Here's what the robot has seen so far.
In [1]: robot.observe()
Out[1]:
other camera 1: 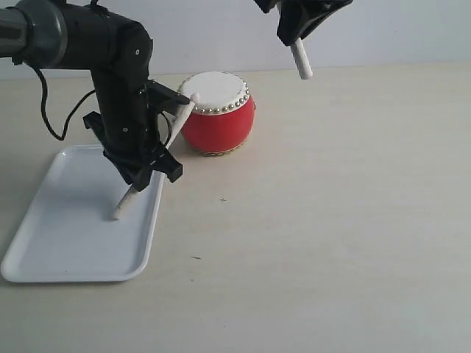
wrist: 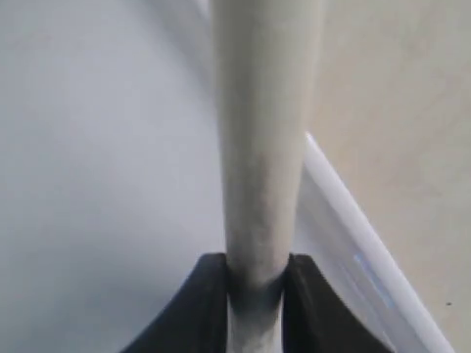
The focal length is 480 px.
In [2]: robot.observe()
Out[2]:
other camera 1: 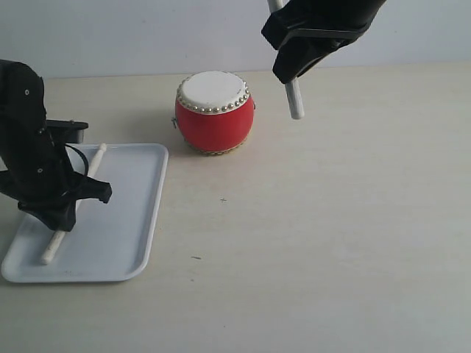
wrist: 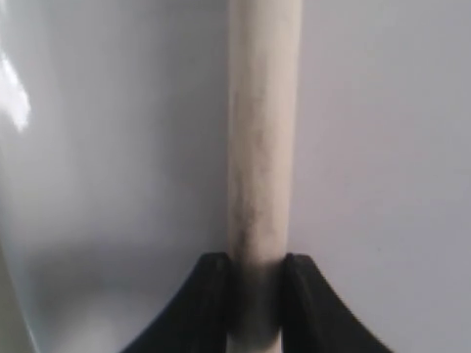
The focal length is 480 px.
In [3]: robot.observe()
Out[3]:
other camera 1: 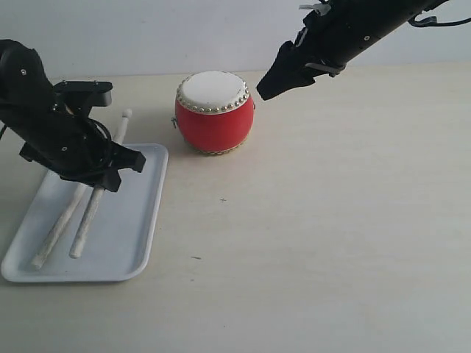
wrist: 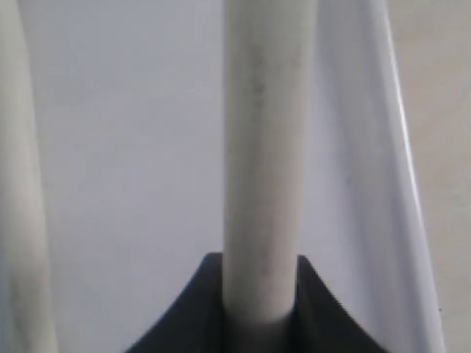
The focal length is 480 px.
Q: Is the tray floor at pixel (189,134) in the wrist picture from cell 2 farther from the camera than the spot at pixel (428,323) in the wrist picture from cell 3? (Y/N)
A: N.
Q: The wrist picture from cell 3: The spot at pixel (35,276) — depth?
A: 16.9 cm.
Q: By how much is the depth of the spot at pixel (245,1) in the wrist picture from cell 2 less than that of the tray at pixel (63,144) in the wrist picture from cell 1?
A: 5.6 cm.
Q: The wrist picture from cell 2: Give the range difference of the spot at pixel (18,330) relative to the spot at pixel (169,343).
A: 7.1 cm.
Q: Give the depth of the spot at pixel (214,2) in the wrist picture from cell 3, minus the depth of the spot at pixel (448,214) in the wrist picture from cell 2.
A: 4.1 cm.
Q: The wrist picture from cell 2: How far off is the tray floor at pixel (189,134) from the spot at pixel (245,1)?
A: 3.7 cm.
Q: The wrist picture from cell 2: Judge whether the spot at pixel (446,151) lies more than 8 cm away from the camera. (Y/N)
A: Y.
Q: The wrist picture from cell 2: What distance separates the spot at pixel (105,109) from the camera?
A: 11.9 cm.
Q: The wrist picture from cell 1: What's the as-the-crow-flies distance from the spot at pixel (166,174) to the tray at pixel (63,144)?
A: 3.3 cm.
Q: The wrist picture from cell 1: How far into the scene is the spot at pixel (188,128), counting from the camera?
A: 14.5 cm.
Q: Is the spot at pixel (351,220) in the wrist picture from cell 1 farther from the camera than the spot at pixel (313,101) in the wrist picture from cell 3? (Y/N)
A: N.
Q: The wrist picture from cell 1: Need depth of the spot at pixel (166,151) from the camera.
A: 14.9 cm.
